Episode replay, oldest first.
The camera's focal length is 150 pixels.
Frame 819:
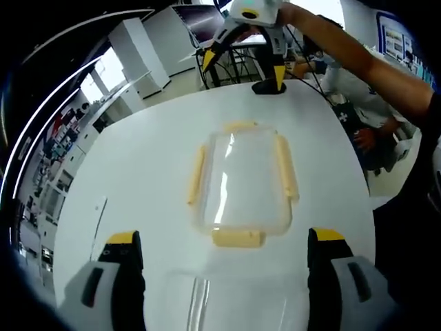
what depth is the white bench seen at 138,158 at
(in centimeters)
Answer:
34.9 centimeters
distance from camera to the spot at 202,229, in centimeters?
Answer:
19.2 centimeters
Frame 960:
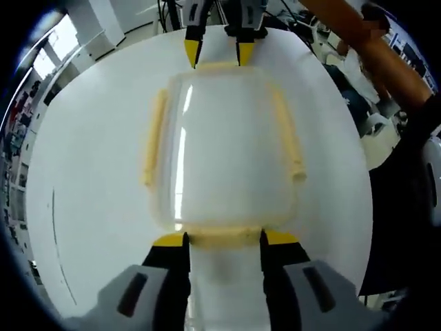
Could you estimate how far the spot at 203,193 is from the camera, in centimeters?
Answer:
13.1 centimeters
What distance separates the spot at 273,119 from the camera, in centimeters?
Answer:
15.3 centimeters
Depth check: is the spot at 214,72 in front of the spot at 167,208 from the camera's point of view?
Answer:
no
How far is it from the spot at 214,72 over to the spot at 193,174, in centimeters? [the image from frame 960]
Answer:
15.1 centimeters
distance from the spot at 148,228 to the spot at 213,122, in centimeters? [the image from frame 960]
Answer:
13.1 centimeters
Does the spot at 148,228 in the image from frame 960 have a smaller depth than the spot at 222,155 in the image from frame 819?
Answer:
yes
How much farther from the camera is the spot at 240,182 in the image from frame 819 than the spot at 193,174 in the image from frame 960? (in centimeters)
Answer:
8.5 centimeters
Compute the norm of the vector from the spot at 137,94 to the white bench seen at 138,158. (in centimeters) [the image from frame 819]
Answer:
273.6 centimeters
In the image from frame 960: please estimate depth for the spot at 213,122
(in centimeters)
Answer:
15.3 centimeters
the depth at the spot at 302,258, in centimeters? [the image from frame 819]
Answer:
13.3 centimeters
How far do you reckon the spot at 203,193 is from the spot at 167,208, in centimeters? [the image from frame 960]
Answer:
3.8 centimeters
